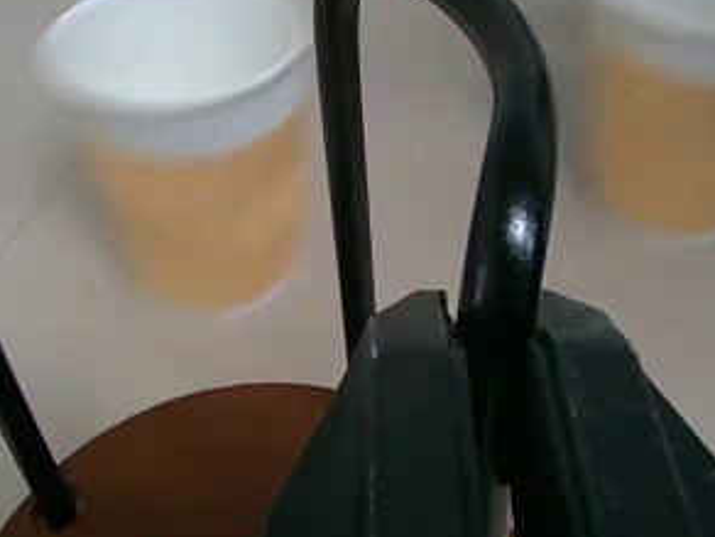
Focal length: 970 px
Of the two, the surface at (189, 356) and the surface at (329, 427), which is closest to the camera?
a: the surface at (189, 356)
b: the surface at (329, 427)
=> b
Of the two, the surface at (620, 77) and the surface at (344, 87), which is closest to the camera?
a: the surface at (620, 77)
b: the surface at (344, 87)
=> b
Of the two, the surface at (549, 116) and the surface at (652, 180), which is closest to the camera?
a: the surface at (652, 180)
b: the surface at (549, 116)
=> b
how far is the surface at (299, 160) from the surface at (652, 180) in real life
a: 0.062 m
b: 0.108 m
=> b
